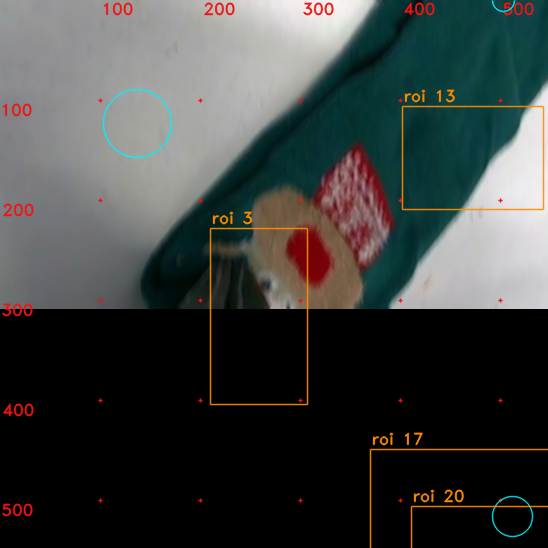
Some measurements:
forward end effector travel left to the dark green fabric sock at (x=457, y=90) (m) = 0.07
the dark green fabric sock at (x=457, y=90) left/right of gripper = right
